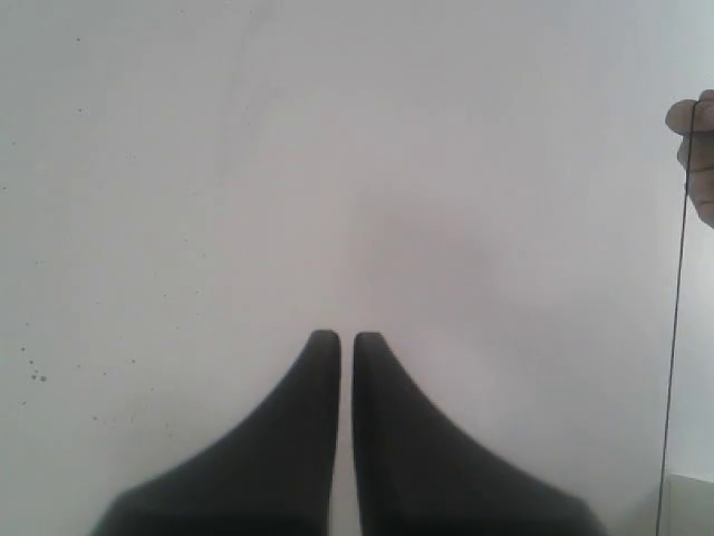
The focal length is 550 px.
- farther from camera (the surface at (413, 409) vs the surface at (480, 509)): The surface at (413, 409)
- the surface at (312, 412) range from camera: 8.1 centimetres
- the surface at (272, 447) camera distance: 7.0 centimetres
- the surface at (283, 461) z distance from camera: 6.6 centimetres
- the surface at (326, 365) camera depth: 9.9 centimetres
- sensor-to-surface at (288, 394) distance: 8.6 centimetres
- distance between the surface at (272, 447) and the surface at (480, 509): 2.8 centimetres
